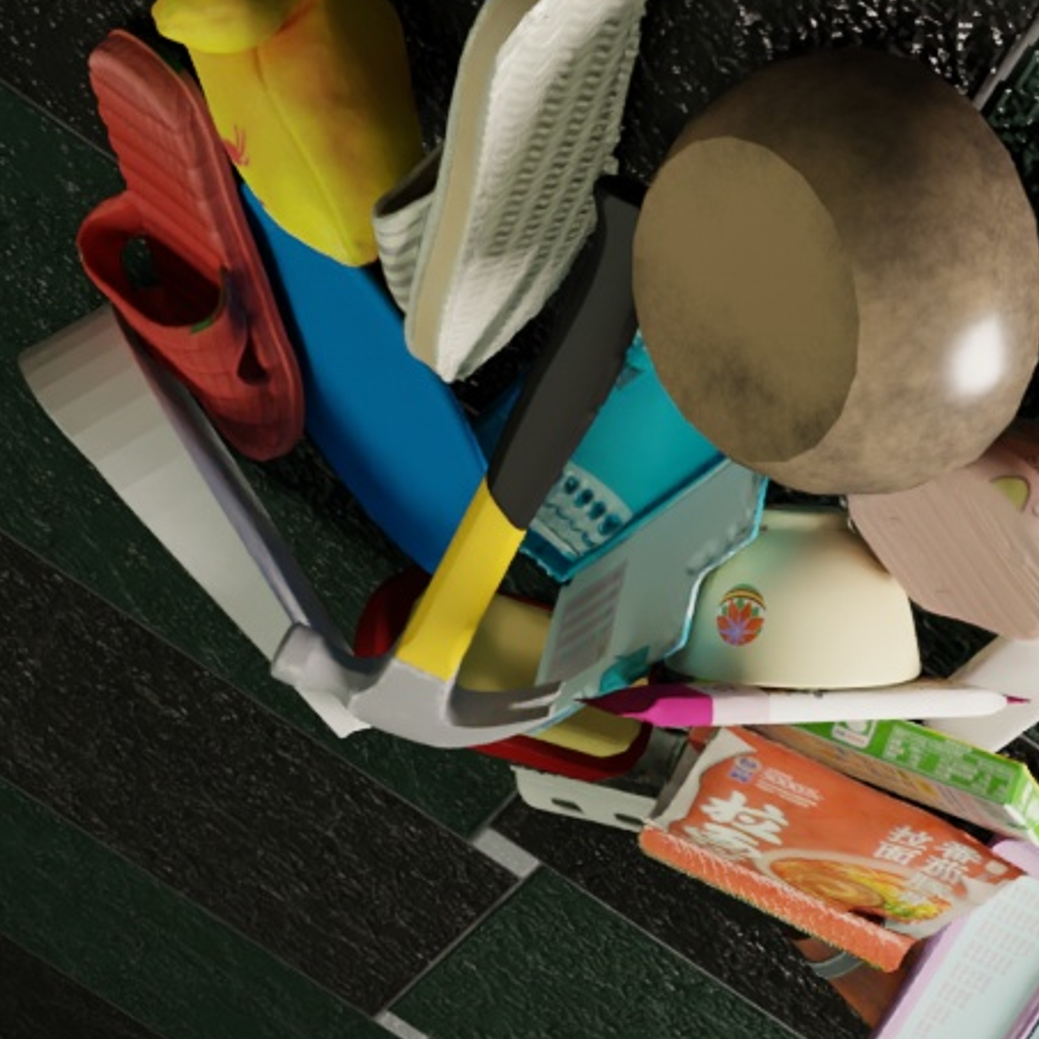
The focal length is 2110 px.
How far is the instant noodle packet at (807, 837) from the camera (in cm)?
105.8
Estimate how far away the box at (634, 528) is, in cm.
98.9
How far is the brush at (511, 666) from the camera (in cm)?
111.3
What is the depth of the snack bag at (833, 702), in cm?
95.3
